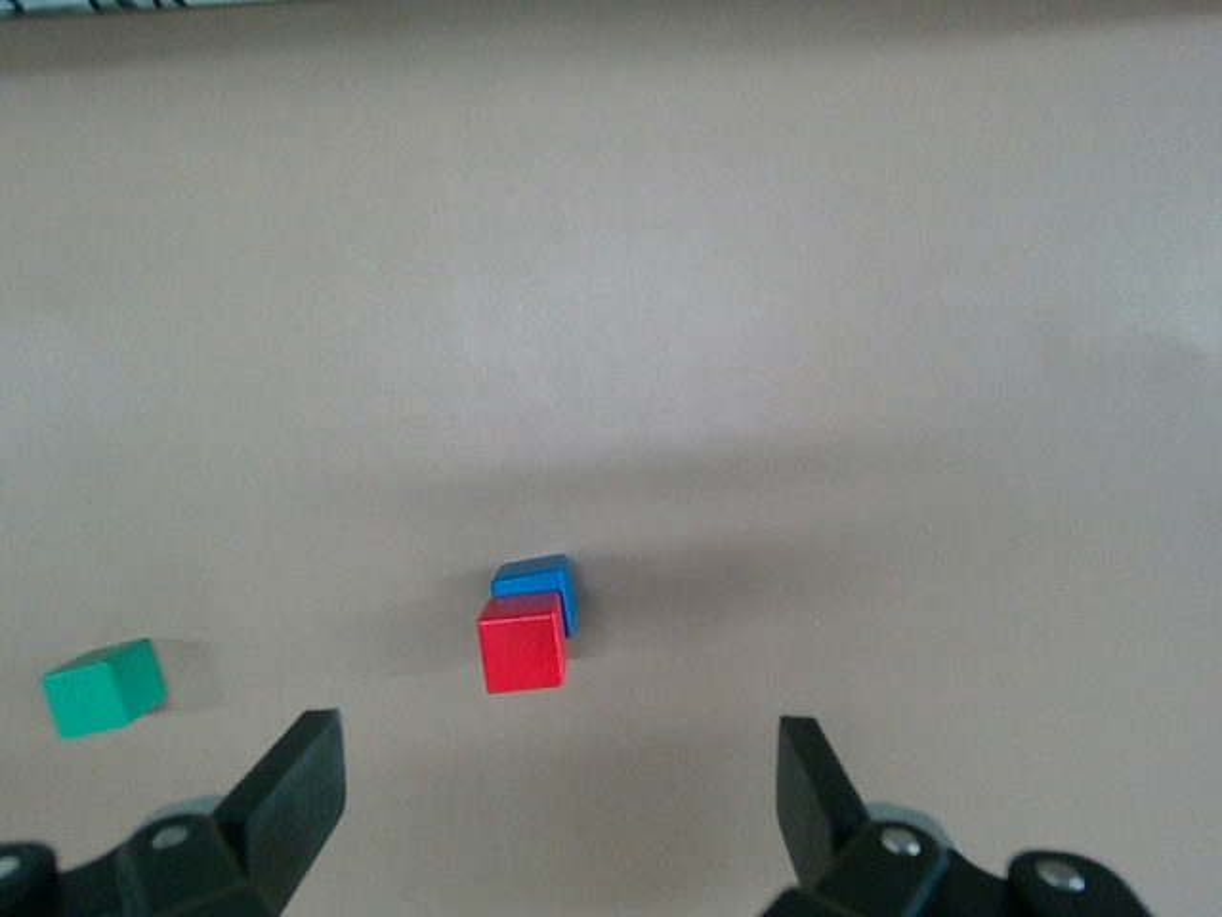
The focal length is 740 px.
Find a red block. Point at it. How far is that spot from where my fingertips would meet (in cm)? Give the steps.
Where the fingertips would meet: at (567, 730), depth ~ 16.4 cm
Red block: at (524, 650), depth ~ 46.0 cm
Ahead = object depth - fingertip depth = 46.0 - 16.4 = 29.6 cm
Right of the fingertips ~ -4.6 cm
Down from the fingertips ~ 5.8 cm
Distance = sqrt(ahead**2 + right**2 + down**2) = sqrt(29.6**2 + (-4.6)**2 + 5.8**2) = 30.5 cm
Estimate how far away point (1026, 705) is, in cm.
56.7
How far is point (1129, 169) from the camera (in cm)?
52.5
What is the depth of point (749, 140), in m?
0.520
